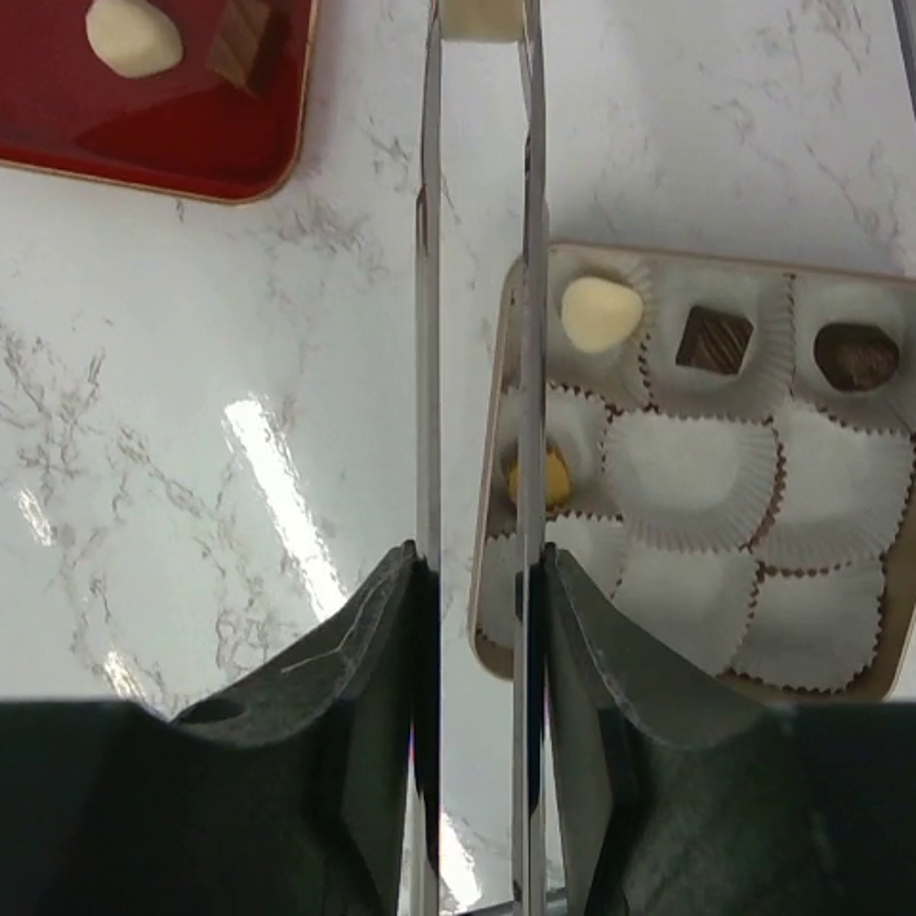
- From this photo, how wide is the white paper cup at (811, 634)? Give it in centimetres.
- 5.6 centimetres
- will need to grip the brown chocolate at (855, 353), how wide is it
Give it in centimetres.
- 3.6 centimetres
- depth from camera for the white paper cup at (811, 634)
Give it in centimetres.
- 35.0 centimetres
